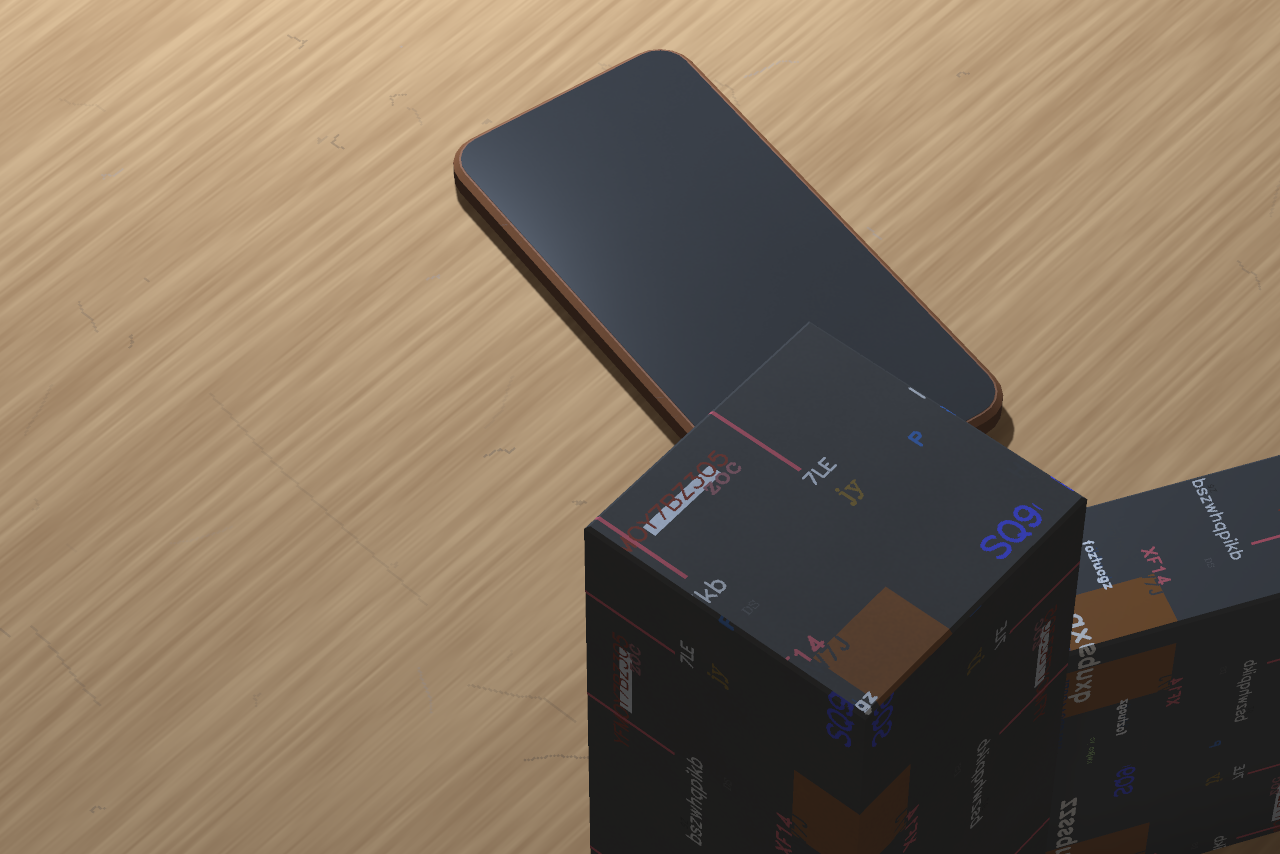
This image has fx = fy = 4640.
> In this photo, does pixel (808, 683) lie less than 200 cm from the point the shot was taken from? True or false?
true
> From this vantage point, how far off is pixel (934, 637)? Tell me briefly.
It's about 85.3 cm away.
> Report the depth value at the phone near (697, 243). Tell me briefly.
The phone near (697, 243) sits about 116.6 cm away.
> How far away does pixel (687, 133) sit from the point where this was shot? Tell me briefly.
Roughly 118.9 cm.
